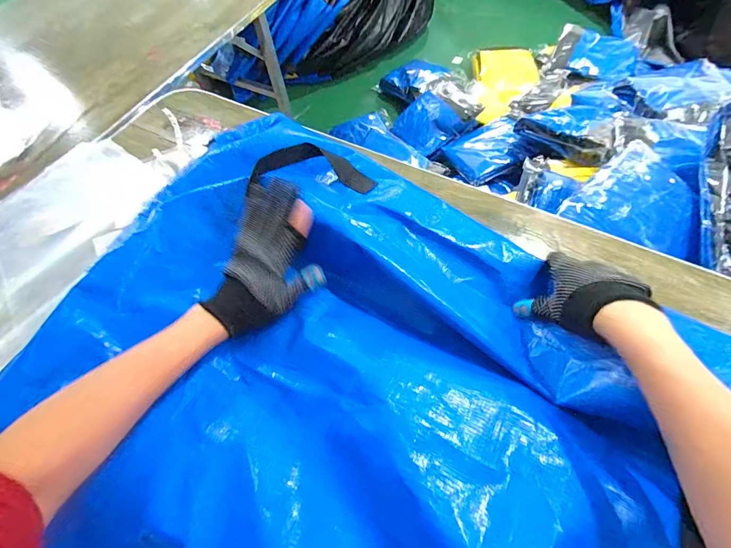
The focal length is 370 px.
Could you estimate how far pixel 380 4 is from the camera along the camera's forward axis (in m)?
1.333

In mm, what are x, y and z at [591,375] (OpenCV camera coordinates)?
(220, 99, 361)

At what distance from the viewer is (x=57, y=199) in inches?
22.05

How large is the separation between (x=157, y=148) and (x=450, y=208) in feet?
1.582

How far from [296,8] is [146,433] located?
1.254 meters

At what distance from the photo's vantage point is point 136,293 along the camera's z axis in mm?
436

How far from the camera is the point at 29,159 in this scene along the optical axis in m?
0.609

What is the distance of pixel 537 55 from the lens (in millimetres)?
1318

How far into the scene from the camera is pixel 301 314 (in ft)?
1.351

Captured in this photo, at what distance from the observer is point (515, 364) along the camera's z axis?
38.0cm

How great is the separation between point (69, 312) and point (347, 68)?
133.0 cm

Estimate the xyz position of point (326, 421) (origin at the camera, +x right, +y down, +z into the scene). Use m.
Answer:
(-0.038, 0.145, 0.364)

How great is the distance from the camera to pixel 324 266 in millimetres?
414

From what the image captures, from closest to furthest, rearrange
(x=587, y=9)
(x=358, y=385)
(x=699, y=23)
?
1. (x=358, y=385)
2. (x=699, y=23)
3. (x=587, y=9)

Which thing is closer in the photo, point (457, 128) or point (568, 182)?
point (568, 182)

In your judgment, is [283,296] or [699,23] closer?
[283,296]

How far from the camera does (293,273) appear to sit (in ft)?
1.355

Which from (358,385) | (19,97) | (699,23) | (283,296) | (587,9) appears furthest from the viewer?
(587,9)

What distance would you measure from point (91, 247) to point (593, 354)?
62.6 cm

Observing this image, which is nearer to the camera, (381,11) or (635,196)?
(635,196)

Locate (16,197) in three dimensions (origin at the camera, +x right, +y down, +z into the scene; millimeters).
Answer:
(-524, -114, 556)

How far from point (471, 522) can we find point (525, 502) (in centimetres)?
4.7

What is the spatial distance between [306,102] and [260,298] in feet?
3.935
